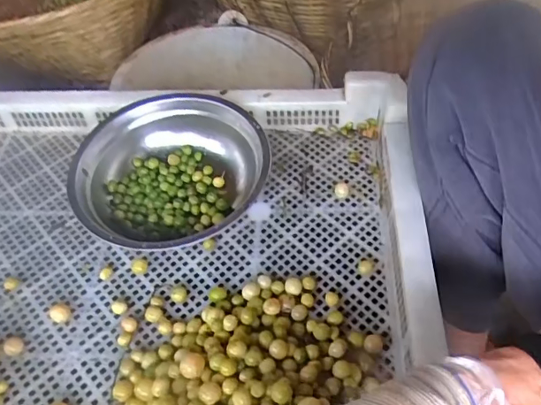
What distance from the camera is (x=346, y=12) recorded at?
1.025 metres

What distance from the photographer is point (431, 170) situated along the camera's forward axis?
41.3 cm

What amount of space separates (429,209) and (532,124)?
0.114 metres

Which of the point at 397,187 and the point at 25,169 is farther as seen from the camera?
the point at 25,169

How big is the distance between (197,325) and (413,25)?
794 mm

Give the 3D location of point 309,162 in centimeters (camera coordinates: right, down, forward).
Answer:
(4.2, -4.3, 52.9)

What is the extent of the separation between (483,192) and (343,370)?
18.2 cm

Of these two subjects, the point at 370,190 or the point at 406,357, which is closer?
the point at 406,357

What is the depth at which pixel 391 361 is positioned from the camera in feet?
1.250

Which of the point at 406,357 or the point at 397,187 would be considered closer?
the point at 406,357

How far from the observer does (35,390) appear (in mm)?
404

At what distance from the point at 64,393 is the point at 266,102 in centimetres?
33.6

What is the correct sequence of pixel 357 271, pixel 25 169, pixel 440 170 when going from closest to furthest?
pixel 440 170 → pixel 357 271 → pixel 25 169

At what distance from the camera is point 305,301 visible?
418mm

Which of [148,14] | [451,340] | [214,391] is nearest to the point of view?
[214,391]

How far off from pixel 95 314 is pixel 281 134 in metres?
0.266

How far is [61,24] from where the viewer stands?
0.974m

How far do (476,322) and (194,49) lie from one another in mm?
693

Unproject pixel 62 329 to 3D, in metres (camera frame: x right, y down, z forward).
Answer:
(-0.178, 0.108, 0.433)

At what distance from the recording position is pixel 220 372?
35.7 cm

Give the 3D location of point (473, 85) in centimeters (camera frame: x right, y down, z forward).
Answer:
(15.8, -9.1, 37.8)

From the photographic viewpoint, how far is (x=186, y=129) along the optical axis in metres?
0.536

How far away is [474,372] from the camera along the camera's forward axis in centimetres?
26.5
